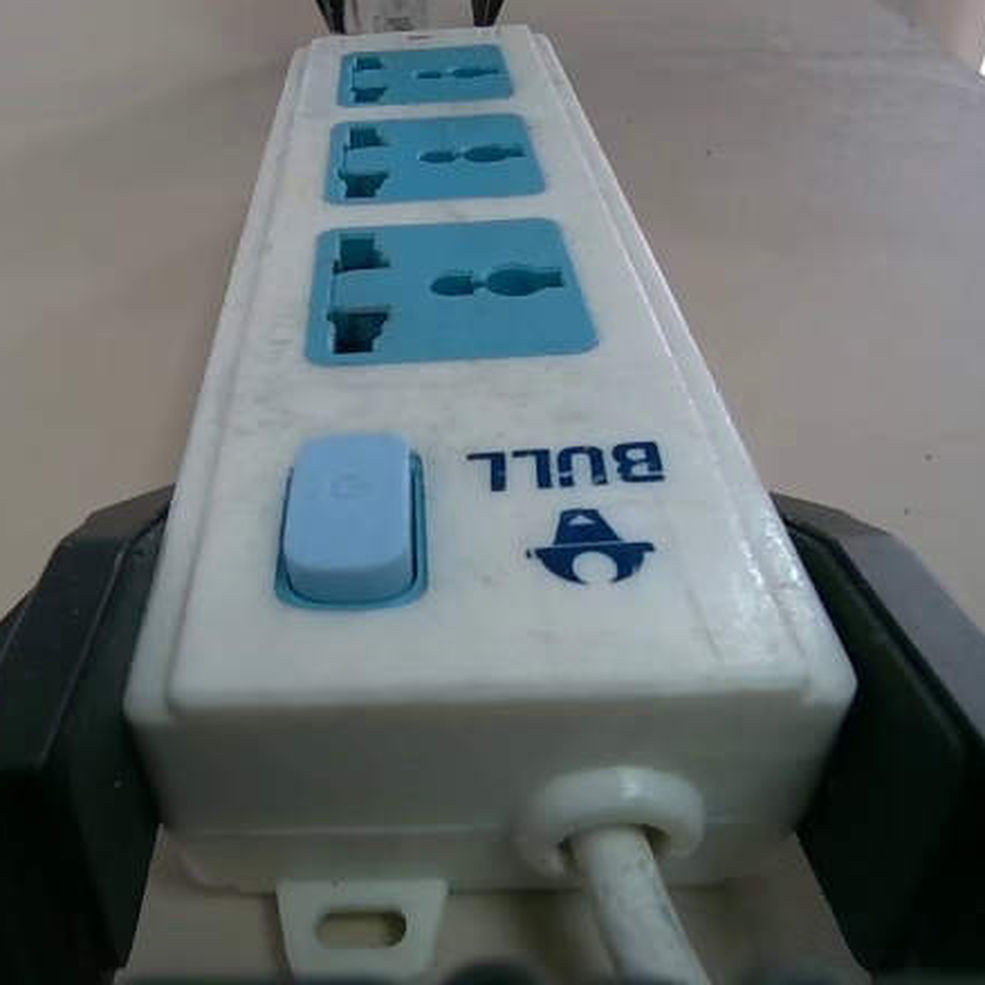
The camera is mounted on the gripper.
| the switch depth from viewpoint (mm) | 72 |
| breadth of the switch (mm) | 10 |
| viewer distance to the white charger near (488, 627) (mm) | 69 |
